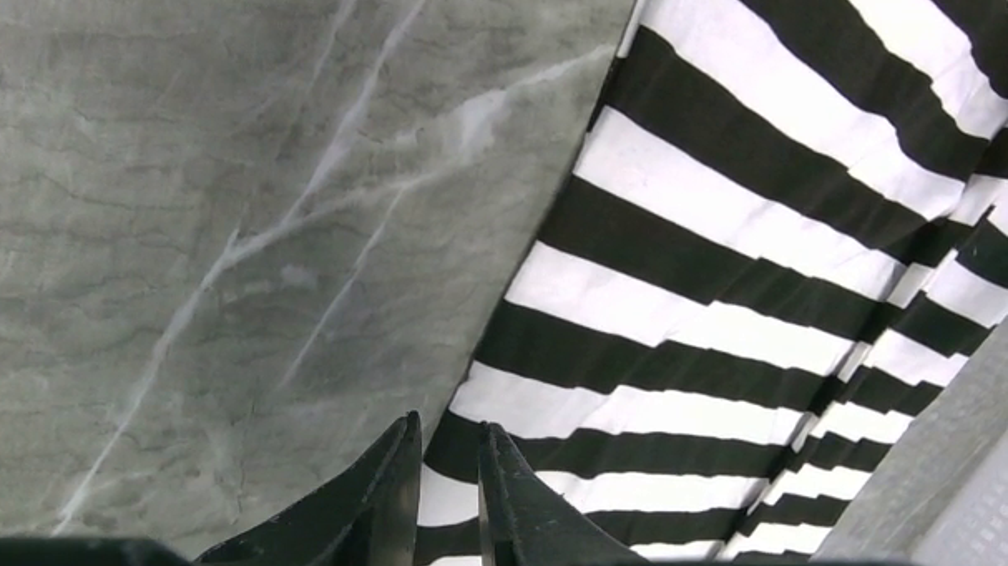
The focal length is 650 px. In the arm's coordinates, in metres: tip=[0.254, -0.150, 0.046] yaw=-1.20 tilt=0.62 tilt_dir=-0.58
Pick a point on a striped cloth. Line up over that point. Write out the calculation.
Striped cloth: at (763, 273)
Where the gripper would land: (385, 360)
Offset right in the picture ≈ 0.140 m
Offset up in the picture ≈ 0.000 m
Picture right, in the arm's axes = (cos(yaw), sin(yaw)) = (cos(-1.20), sin(-1.20)) = (0.362, -0.932)
Picture up, in the arm's axes = (-sin(yaw), cos(yaw)) = (0.932, 0.362)
Move = offset right · picture right + offset up · picture up = 0.140 · (0.362, -0.932) + 0.000 · (0.932, 0.362) = (0.051, -0.130) m
Goal = tip + move = (0.254, -0.150) + (0.051, -0.130) = (0.305, -0.280) m
Distance to move = √(0.051² + (-0.130)²) = 0.140 m
Lined up before moving (within 0.02 m)? 0.140 ≥ 0.02, so no
